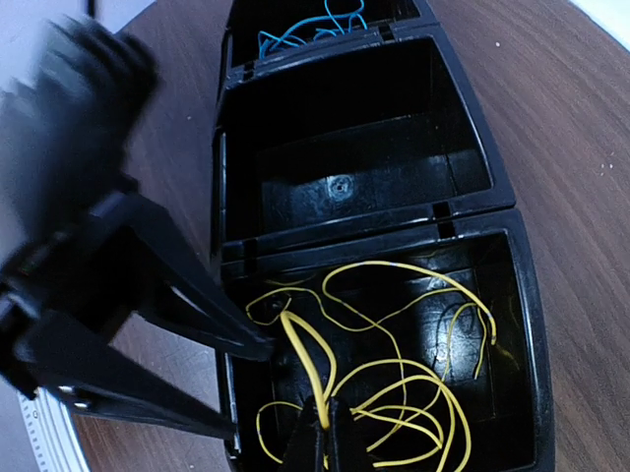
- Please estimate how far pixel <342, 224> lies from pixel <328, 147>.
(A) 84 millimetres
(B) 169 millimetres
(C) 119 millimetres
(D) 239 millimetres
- (C) 119 millimetres
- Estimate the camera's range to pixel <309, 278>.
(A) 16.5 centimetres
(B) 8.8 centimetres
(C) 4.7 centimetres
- (A) 16.5 centimetres
